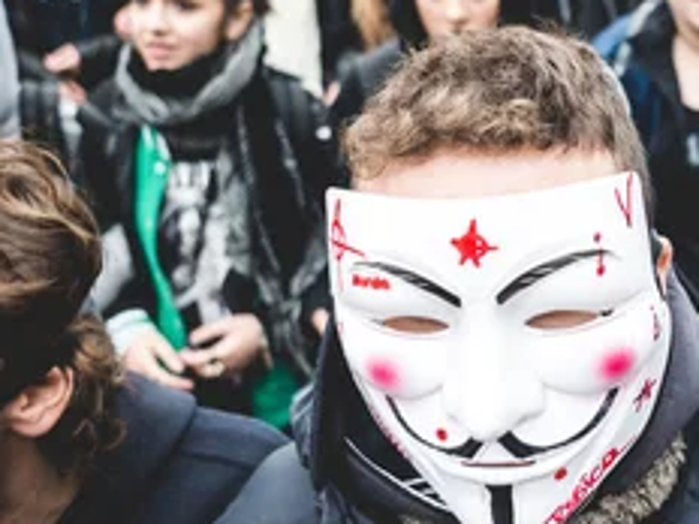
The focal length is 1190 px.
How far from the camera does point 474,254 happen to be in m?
1.43

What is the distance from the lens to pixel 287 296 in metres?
2.95

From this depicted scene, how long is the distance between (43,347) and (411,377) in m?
0.64

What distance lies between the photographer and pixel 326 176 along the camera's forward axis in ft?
9.77

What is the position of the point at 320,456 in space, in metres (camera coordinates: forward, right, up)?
(1.58, -0.03, -0.25)

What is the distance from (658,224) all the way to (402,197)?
1.64m

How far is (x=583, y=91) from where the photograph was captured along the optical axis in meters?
1.56

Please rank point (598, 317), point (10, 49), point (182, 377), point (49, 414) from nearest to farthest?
point (598, 317), point (49, 414), point (182, 377), point (10, 49)

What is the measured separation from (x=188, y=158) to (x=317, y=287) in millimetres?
442

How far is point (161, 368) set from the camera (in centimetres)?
261

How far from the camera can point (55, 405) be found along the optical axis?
1866 mm

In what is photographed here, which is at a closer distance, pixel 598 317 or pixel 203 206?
pixel 598 317

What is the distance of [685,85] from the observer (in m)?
2.93

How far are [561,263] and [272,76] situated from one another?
1.69m

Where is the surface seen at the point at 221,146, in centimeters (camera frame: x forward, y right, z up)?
(289, -29, 28)

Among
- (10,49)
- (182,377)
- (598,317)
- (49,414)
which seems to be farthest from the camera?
(10,49)

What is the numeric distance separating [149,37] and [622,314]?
174 centimetres

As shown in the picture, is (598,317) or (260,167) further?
(260,167)

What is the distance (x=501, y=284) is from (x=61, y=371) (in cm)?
76

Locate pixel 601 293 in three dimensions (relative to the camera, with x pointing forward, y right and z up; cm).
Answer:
(143, 31, -4)

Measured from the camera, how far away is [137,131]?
2.94 meters

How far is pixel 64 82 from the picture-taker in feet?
14.4

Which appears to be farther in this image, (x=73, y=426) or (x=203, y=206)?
(x=203, y=206)
